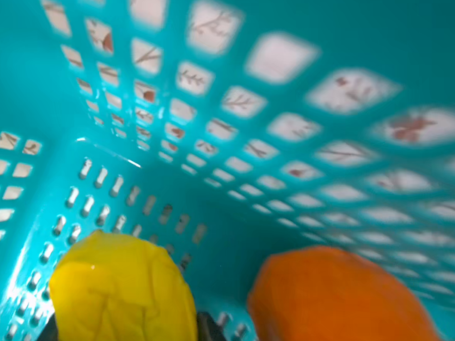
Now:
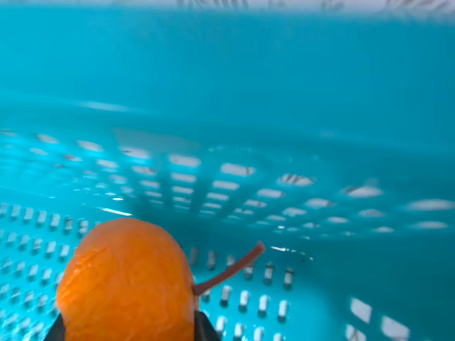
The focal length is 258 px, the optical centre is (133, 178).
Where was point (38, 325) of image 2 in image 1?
hidden
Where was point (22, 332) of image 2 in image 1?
hidden
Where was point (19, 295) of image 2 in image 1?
hidden
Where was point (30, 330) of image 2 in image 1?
hidden
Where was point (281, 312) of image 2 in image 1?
out of view
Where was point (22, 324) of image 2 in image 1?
hidden
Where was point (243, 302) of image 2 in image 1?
out of view
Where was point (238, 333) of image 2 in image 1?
out of view
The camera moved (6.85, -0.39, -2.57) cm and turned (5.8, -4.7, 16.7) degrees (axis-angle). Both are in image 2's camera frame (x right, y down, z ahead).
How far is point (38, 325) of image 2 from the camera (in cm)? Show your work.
Same point in image 1: hidden, so can't triangulate
Depth by eye: about 15.4 cm
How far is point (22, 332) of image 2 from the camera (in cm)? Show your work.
Same point in image 1: hidden, so can't triangulate
Depth by eye: about 15.6 cm
